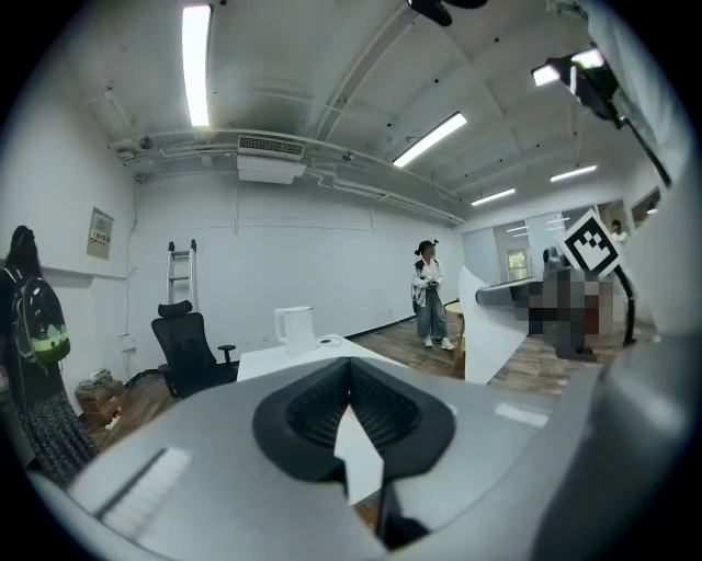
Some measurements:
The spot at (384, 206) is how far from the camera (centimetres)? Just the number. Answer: 337
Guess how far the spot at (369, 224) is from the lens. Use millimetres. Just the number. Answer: 3144
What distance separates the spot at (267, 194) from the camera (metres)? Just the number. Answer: 2.27
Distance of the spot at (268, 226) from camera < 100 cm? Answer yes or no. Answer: No.
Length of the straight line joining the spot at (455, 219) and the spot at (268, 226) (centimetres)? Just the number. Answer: 477
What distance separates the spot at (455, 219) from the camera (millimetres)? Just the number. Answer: 4141
